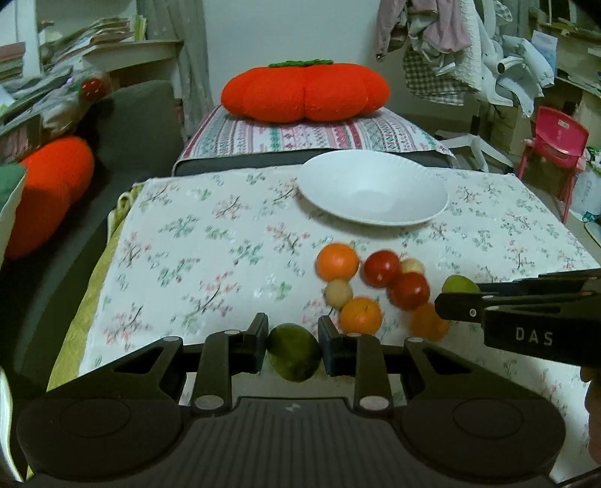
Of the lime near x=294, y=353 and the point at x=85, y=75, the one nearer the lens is the lime near x=294, y=353.
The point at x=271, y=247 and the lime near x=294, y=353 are 0.206 m apart.
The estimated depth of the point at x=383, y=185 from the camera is 0.414 m.
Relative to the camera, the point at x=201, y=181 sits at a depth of 0.416 m.
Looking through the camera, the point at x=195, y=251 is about 0.326 m away.
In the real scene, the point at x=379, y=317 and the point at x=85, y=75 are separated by 0.714 m, point to point.
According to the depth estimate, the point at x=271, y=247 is 0.323 m from the camera.
